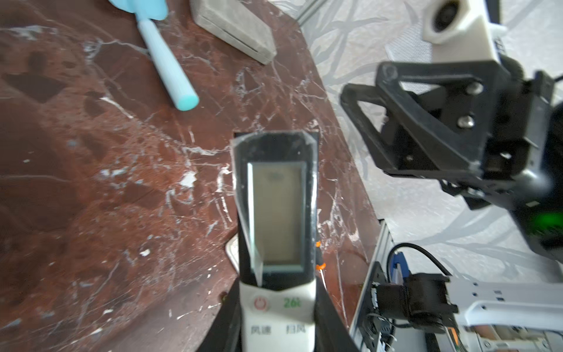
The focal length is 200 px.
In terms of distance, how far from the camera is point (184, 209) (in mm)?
209

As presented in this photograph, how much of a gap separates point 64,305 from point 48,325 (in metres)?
0.01

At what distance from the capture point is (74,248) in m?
0.14

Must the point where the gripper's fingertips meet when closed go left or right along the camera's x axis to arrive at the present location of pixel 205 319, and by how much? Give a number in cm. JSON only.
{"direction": "left", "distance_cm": 7.3}

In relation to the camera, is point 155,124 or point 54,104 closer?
point 54,104

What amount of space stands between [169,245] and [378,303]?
0.45 m

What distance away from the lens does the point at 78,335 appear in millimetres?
133

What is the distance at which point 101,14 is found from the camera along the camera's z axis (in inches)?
8.06

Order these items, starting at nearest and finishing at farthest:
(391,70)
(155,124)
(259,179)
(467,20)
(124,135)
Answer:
(259,179), (391,70), (467,20), (124,135), (155,124)

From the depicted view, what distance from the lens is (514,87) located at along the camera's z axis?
127mm

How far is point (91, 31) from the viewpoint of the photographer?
193mm

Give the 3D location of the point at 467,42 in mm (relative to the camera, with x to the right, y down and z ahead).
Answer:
(145, -97, 153)

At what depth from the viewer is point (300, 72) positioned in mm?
547

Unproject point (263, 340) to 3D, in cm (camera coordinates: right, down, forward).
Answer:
(-0.6, 5.6, 7.1)

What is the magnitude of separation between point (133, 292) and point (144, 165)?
0.342 feet

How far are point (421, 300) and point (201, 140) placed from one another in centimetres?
46.5

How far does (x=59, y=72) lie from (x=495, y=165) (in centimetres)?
33.5

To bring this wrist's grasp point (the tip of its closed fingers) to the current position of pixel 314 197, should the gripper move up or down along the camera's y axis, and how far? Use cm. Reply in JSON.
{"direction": "up", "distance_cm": 4.4}

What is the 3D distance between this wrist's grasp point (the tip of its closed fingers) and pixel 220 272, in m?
0.15

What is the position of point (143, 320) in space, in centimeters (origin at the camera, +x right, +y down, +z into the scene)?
(-11.1, 11.0, 16.0)

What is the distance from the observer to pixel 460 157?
0.388ft

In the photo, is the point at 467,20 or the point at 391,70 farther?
the point at 467,20

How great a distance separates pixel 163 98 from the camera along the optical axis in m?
0.23

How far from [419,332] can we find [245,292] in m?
0.84

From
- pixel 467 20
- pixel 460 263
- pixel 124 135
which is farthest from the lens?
pixel 460 263

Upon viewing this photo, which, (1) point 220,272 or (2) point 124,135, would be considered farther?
(1) point 220,272

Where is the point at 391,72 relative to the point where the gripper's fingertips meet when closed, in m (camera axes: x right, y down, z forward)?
(0.066, -0.107, 0.022)
